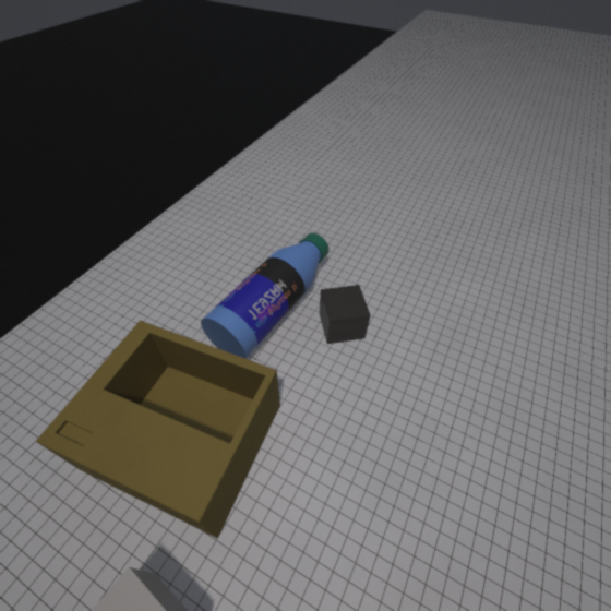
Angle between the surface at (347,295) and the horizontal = 0 degrees
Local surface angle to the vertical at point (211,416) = 90 degrees
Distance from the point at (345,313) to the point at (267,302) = 0.067 m
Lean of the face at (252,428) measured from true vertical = 1 degree
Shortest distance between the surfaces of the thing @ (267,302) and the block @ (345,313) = 0.017 m
